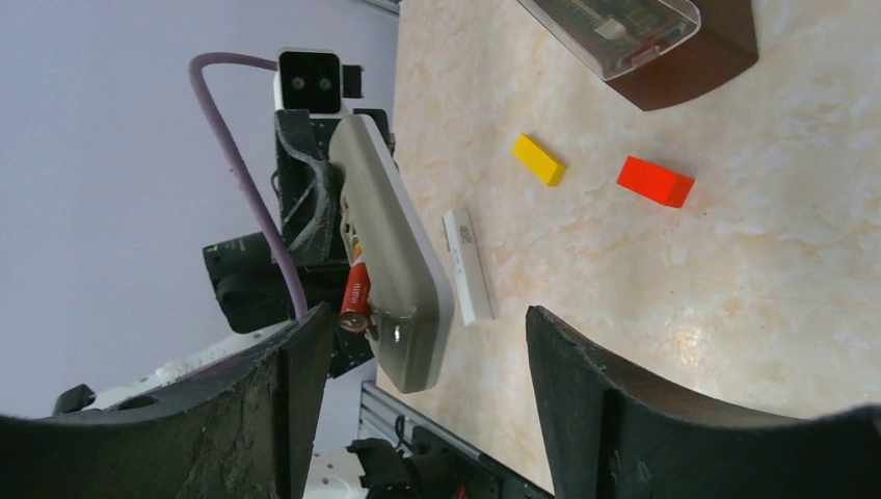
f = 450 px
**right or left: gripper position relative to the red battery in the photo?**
right

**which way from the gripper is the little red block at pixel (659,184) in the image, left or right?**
right

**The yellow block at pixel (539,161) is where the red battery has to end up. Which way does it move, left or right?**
right

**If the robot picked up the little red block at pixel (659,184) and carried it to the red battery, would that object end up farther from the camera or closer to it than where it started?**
closer

